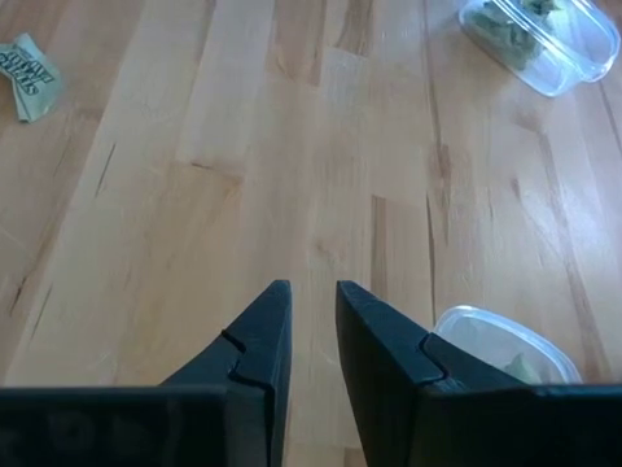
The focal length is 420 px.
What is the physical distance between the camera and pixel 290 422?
0.700 feet

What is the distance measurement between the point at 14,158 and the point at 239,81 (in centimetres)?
14.7

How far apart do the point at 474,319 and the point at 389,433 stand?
154 millimetres

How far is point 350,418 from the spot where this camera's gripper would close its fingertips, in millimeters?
142

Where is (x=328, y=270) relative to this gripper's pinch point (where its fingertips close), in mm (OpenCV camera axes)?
(7, 4, 146)

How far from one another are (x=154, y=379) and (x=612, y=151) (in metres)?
0.444

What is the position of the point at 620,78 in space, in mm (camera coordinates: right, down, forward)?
(335, -169, 478)

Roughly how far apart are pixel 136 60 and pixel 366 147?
165 mm

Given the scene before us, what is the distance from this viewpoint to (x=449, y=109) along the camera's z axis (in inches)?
13.98

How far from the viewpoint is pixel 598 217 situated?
1.203 ft

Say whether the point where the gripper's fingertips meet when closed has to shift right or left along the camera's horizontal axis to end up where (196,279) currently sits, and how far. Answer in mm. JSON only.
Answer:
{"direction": "left", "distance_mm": 65}

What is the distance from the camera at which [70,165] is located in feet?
0.730

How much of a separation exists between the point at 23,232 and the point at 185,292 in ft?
0.280

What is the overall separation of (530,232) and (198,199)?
0.815ft

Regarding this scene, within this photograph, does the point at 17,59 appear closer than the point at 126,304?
No

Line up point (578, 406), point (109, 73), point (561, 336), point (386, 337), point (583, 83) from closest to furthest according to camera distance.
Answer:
point (578, 406) → point (386, 337) → point (109, 73) → point (561, 336) → point (583, 83)

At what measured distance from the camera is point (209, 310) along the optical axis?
0.220 m

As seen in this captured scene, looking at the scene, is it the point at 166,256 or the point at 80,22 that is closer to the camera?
the point at 166,256

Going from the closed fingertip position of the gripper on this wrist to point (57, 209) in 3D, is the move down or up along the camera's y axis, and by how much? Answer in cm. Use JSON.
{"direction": "up", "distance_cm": 3.0}

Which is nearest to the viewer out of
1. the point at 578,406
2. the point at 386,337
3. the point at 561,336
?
the point at 578,406

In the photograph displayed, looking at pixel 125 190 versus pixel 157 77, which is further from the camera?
pixel 157 77

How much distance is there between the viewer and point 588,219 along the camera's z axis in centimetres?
36.1

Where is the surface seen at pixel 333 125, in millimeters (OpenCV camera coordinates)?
(16, -77, 303)

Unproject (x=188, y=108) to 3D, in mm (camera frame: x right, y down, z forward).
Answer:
(-78, -80, 265)

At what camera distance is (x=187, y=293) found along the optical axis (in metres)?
0.219

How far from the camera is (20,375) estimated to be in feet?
0.584

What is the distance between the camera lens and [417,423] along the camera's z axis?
6.5 centimetres
